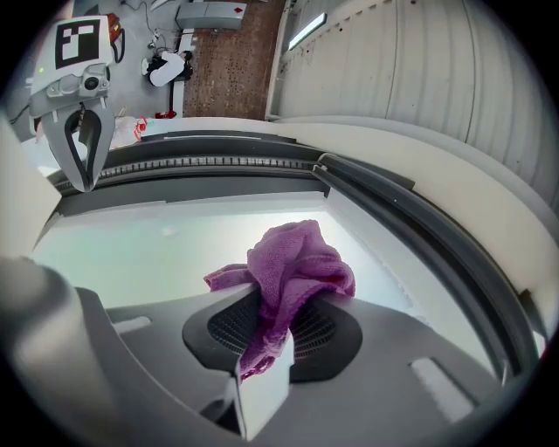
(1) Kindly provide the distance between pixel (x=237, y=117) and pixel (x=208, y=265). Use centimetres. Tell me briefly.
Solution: From pixel (x=237, y=117) to pixel (x=208, y=265) it is 351 cm.
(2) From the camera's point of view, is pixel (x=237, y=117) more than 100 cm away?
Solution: yes
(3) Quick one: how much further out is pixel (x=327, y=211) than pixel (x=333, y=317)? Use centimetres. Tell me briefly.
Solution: The range offset of pixel (x=327, y=211) beyond pixel (x=333, y=317) is 22 cm.
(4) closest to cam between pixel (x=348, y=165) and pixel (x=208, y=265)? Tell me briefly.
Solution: Comparing how far pixel (x=348, y=165) and pixel (x=208, y=265) are from the camera, the nearer is pixel (x=208, y=265).
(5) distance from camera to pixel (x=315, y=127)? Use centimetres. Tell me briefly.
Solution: Pixel (x=315, y=127) has a depth from the camera of 132 cm.
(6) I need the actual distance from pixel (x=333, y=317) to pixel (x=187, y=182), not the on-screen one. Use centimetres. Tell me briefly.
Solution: The direct distance between pixel (x=333, y=317) and pixel (x=187, y=182) works out to 26 cm.
